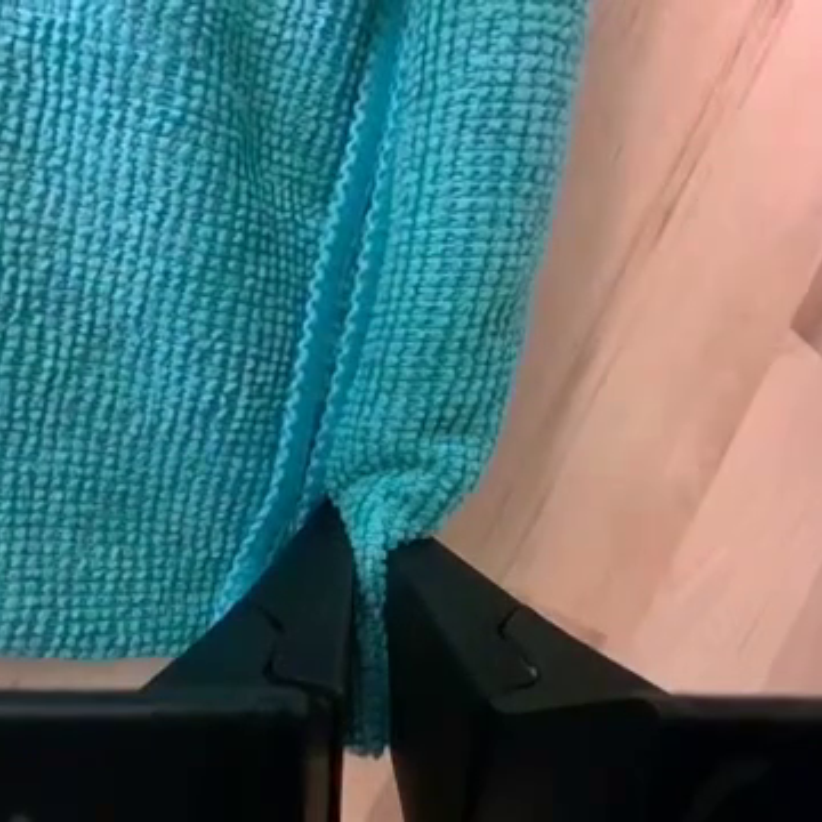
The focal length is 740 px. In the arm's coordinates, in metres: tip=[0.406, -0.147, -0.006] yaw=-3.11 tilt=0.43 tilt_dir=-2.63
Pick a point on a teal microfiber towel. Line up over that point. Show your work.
Teal microfiber towel: pixel (51, 272)
Where the gripper would land: (349, 532)
Gap right in the image ≈ -0.042 m
Gap up in the image ≈ 0.039 m
Image right, in the arm's axes = (cos(yaw), sin(yaw)) = (cos(-3.11), sin(-3.11)) = (-1.000, -0.032)
Image up, in the arm's axes = (-sin(yaw), cos(yaw)) = (0.032, -1.000)
Move = gap right × image right + gap up × image up = -0.042 × (-1.000, -0.032) + 0.039 × (0.032, -1.000) = (0.043, -0.038) m
New position = tip + move = (0.406, -0.147) + (0.043, -0.038) = (0.449, -0.185) m
Length of the move = √(0.043² + (-0.038)²) = 0.057 m
Already lined up (within 0.02 m)? 0.057 ≥ 0.02, so no
